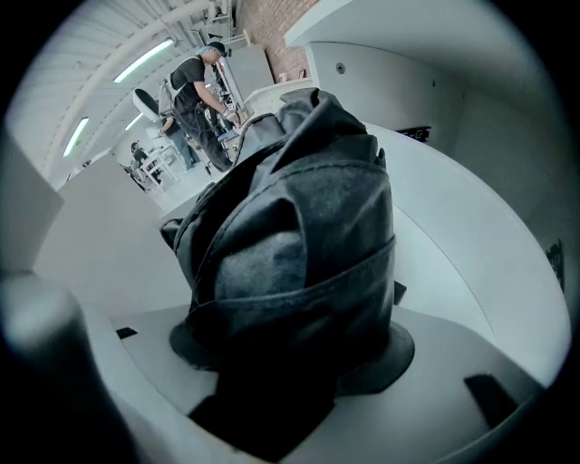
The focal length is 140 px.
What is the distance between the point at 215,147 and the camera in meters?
1.111

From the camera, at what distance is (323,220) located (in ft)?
0.256

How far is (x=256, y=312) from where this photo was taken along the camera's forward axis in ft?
0.252

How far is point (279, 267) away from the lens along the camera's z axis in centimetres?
8.0

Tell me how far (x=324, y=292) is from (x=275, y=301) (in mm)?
30

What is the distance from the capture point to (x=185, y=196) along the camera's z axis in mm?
1860

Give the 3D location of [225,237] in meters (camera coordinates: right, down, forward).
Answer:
(-0.041, 0.006, 0.084)

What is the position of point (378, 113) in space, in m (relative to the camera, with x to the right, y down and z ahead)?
(0.516, -0.659, 0.567)

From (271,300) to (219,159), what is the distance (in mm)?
1503

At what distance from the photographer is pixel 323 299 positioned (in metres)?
0.077

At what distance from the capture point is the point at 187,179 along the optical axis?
2360 millimetres

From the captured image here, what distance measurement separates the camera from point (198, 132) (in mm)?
961

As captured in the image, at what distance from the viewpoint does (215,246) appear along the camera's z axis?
0.086 meters

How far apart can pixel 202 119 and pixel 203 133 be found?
132mm

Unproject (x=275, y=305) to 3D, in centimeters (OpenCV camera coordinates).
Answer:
(-0.8, 4.7, 7.6)
